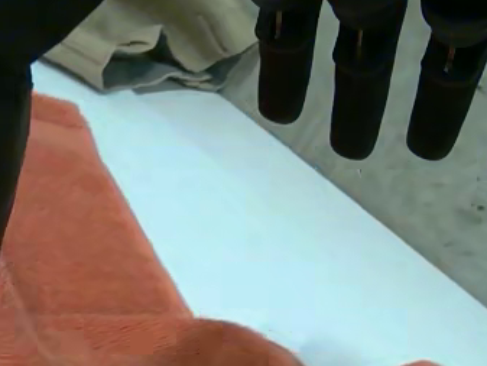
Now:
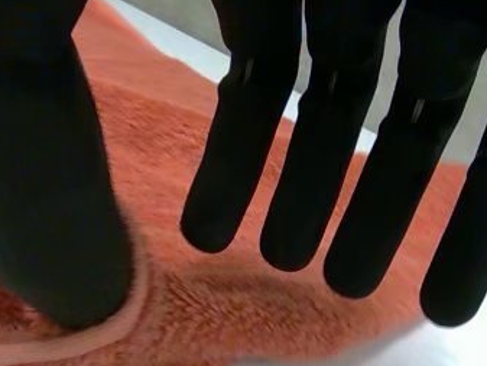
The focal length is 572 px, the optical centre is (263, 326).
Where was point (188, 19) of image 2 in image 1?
[327, 163]
